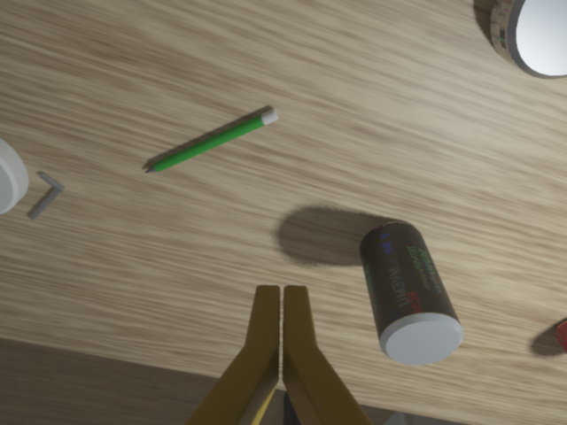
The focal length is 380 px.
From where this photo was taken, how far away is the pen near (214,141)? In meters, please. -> The depth is 0.329 meters.
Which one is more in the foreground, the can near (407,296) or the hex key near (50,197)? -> The can sits closer.
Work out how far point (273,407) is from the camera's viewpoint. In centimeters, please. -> Depth: 220.8 centimeters.
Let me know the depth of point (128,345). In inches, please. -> Its depth is about 20.4 inches.
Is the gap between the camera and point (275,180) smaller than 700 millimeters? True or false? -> true
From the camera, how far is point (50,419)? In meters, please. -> 2.322 meters, roughly.
